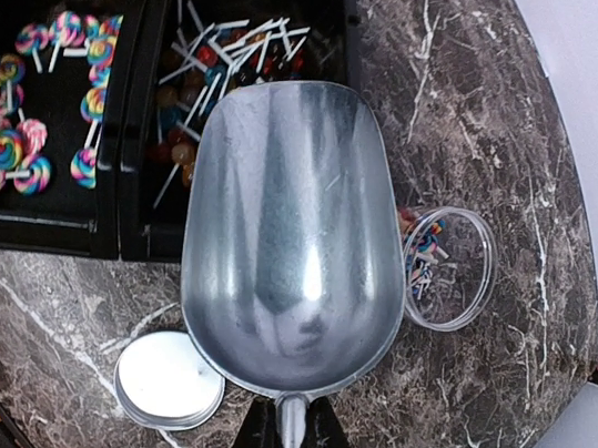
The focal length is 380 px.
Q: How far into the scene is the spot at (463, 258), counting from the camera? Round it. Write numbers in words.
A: fourteen inches
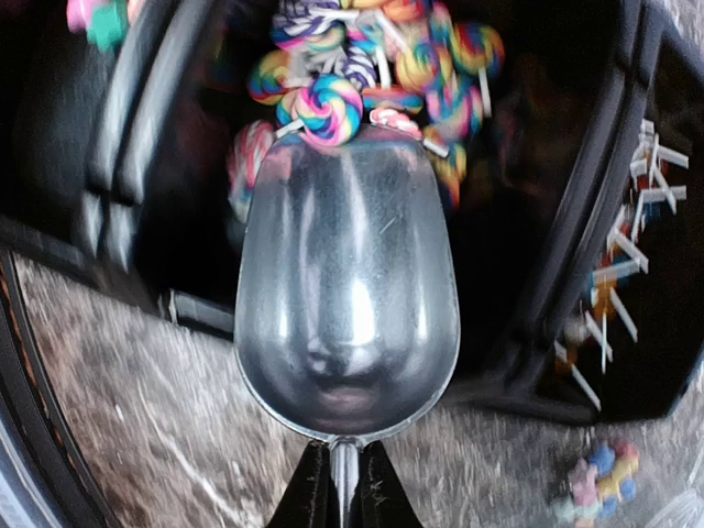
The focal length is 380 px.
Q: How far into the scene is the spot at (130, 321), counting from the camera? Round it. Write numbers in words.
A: six inches
